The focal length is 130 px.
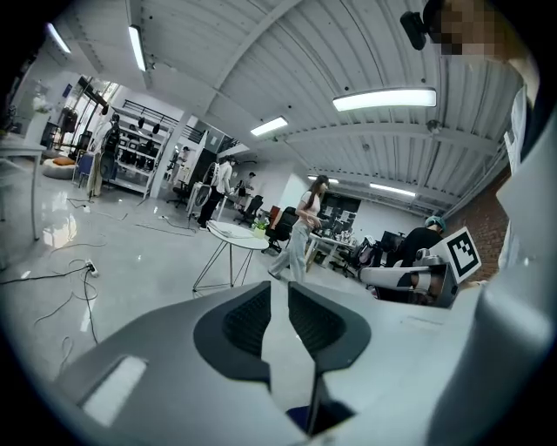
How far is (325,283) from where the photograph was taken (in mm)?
2244

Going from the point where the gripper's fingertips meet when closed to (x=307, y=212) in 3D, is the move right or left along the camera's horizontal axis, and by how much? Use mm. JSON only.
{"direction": "right", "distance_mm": 338}

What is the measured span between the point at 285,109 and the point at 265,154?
9.575 ft

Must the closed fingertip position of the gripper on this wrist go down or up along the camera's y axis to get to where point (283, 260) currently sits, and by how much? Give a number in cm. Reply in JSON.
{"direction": "down", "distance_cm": 51.9}

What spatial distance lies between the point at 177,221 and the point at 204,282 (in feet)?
5.623

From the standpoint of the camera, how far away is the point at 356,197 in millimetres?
4560

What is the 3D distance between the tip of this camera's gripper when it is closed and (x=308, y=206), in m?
1.540

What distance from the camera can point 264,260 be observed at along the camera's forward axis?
7.562 ft

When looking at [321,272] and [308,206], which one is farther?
[321,272]

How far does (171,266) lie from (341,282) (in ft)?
9.788

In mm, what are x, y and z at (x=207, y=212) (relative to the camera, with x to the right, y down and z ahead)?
(-1482, -122, 2491)

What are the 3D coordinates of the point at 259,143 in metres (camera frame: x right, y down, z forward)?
(-0.663, -2.483, 3.938)

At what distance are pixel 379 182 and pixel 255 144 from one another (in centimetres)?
404.1

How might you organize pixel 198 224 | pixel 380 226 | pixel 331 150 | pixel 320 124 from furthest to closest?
pixel 380 226
pixel 331 150
pixel 198 224
pixel 320 124

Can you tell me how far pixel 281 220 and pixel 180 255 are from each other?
2.181 m

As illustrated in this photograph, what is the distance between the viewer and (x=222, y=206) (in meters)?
3.128

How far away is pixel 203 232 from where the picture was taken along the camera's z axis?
2329mm

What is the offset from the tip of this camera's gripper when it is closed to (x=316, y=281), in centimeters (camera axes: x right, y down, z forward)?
(64.7, 108.2, 208.3)

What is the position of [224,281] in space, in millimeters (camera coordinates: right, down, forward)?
(-616, 693, 1304)

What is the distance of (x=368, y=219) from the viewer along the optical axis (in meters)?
4.260

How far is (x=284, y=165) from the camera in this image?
4.578 meters

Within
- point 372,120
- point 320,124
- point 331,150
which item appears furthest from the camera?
point 331,150

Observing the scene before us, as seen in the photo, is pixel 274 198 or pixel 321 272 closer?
pixel 321 272

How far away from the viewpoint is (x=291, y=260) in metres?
1.612

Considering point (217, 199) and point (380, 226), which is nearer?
point (217, 199)

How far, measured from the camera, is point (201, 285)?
109.1 cm

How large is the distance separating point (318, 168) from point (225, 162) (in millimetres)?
3252
